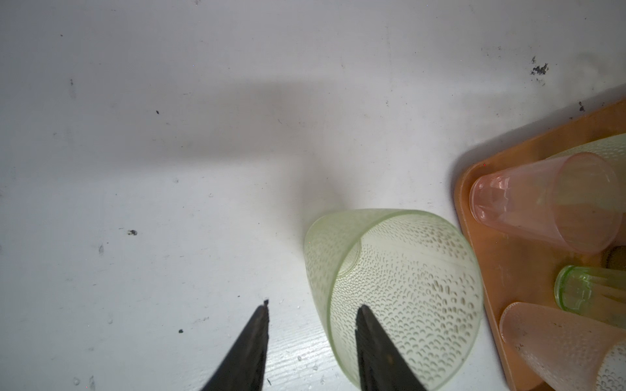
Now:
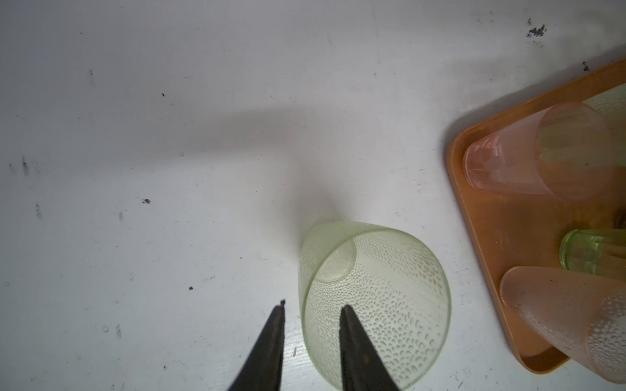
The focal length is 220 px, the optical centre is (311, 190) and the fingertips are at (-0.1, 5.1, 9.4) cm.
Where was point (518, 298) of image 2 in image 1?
[520, 338]
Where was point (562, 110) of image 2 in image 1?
[578, 162]
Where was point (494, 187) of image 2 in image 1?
[502, 227]
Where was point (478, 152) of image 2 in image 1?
[486, 190]
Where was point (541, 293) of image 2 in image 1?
[545, 336]
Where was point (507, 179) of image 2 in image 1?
[518, 222]
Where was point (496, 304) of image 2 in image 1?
[496, 340]
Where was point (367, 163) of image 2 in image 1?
[376, 195]
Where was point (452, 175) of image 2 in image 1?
[459, 210]
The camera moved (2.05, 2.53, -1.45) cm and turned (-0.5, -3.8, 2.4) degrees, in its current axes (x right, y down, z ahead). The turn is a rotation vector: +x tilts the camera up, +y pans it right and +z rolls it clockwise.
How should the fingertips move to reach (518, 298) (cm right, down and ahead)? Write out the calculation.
In image 1: (520, 338)
Lens distortion: small, but non-square pixels can throw off triangulation
Estimated depth ≈ 22.1 cm
Right of the camera ≈ 20.8 cm
Down from the camera ≈ 10.2 cm
From the fingertips = (right, down, depth) − fingertips = (20.8, 10.2, 22.1) − (-0.1, 5.1, 9.4) = (20.9, 5.1, 12.7) cm
Would the fingertips close on that exact spot? no
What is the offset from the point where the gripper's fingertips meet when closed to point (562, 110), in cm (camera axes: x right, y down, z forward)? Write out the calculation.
In image 1: (578, 162)
Lens distortion: small
Corrected for the turn = (578, 162) rotated by (0.5, 3.8, -2.4) degrees = (616, 145)
Shift in x = 616 − 562 = 54 px
Pixels from centre = 616 − 311 = 305 px
Depth = (focal length × move right − pixels from centre × move ahead) ÷ shift = (220 × 2.05 − 305 × (-1.45)) ÷ 54 = (451 − (-442.25)) ÷ 54 = 893.25 ÷ 54 = 16.5 cm
Right of the camera ≈ 18.9 cm
Down from the camera ≈ -5.6 cm
From the fingertips = (right, down, depth) − fingertips = (18.9, -5.6, 16.5) − (-0.1, 5.1, 9.4) = (19.0, -10.7, 7.1) cm
Would the fingertips close on that exact spot? no
